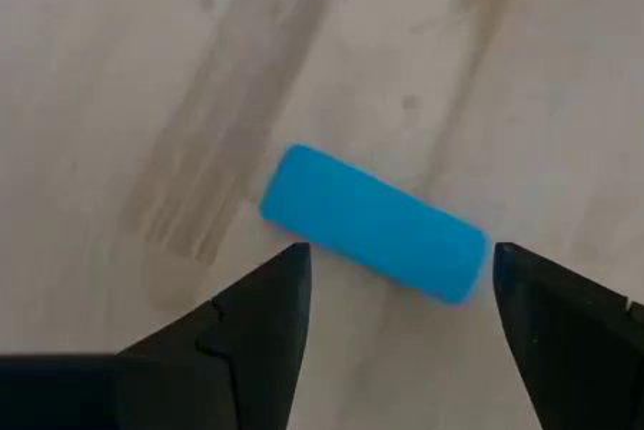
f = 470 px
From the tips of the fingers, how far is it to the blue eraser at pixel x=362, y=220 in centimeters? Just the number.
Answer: 1.8
